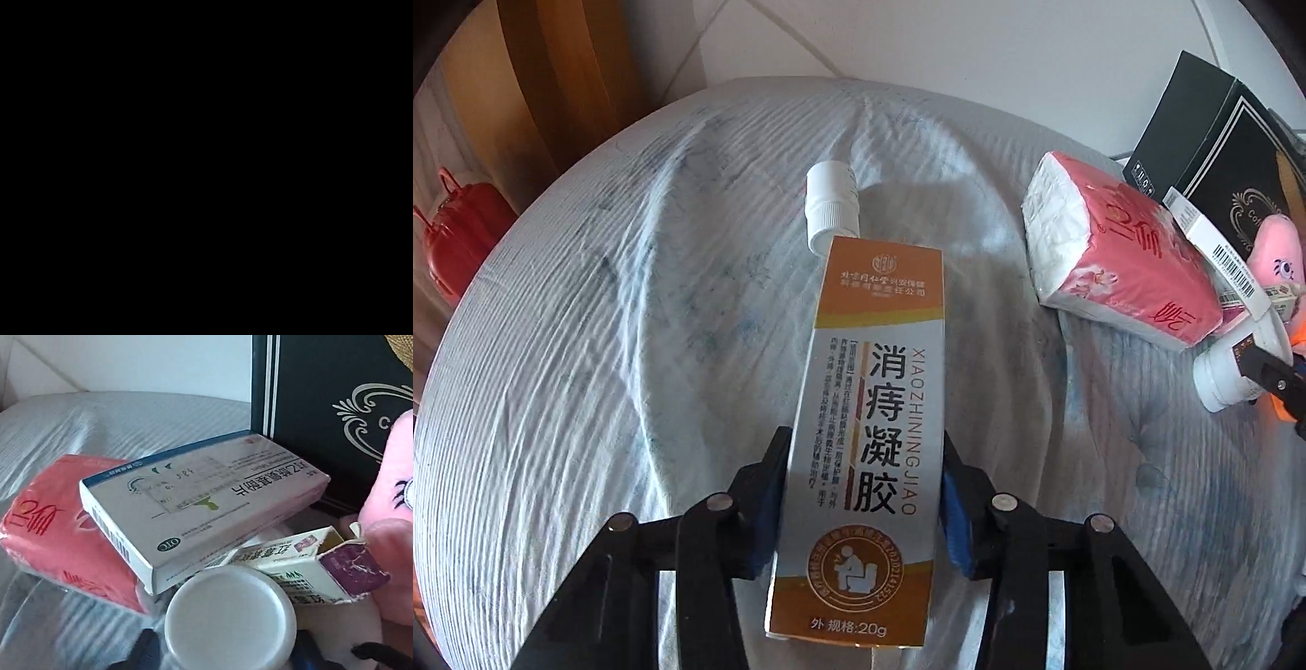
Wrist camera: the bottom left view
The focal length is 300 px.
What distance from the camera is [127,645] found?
0.518 feet

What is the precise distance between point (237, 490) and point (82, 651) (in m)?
0.132

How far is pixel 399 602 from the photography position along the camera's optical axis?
112mm

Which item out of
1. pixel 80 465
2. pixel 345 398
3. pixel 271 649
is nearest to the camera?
pixel 271 649

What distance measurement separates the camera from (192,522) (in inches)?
5.11

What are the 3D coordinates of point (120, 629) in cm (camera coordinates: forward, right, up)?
(16.4, -5.3, -7.4)

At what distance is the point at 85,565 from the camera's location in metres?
0.148

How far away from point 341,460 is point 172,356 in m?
0.271

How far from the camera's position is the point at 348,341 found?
0.125m

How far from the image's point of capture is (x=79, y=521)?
0.163 m

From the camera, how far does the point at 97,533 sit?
156 mm

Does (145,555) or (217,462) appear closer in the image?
(145,555)

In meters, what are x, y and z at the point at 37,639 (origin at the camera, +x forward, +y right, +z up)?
(0.163, -0.115, -0.085)

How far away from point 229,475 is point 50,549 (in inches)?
4.24

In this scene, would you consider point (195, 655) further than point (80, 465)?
No

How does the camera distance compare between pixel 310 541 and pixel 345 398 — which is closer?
pixel 310 541

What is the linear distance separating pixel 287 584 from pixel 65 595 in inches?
5.94

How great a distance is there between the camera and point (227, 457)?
6.70 inches

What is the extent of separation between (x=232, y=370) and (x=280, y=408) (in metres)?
0.185

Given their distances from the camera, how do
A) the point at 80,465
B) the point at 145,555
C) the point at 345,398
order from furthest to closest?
the point at 80,465 → the point at 345,398 → the point at 145,555

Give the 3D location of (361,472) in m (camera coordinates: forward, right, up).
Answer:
(0.169, 0.094, 0.021)

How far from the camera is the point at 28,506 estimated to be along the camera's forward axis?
0.175 metres

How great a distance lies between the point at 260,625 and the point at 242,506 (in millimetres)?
62
